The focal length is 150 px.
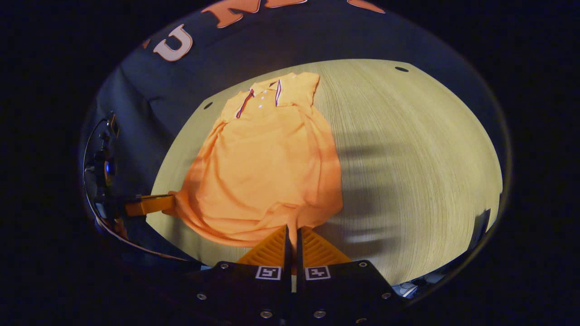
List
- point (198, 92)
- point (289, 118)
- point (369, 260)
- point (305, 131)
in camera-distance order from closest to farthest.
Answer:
point (369, 260) < point (305, 131) < point (289, 118) < point (198, 92)

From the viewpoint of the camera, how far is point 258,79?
1.678ft

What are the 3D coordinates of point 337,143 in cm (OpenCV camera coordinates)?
(6.8, -3.9, 20.3)

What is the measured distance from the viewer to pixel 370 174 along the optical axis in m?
0.161

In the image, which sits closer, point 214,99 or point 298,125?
point 298,125

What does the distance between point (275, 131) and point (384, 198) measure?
21.2cm

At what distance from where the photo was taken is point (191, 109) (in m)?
0.596

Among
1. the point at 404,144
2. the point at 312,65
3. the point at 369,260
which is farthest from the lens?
the point at 312,65

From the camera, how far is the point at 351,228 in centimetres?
13.5

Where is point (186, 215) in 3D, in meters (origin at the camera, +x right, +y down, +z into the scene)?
(-0.182, 0.096, 0.190)

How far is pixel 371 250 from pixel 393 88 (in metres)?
0.366

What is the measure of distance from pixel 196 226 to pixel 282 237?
0.539 ft

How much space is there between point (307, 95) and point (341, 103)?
8.2 centimetres

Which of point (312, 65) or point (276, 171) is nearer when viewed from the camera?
point (276, 171)

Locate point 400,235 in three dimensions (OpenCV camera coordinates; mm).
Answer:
(120, 85, 108)

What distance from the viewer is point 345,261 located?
0.237ft

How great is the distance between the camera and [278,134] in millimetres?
249

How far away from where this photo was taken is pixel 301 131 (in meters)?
0.237

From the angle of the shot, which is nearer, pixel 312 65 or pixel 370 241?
pixel 370 241

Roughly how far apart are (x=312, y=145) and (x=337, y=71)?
35.0 centimetres

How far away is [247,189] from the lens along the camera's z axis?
206mm

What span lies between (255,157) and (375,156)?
0.184 meters

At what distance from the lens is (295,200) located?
6.82 inches
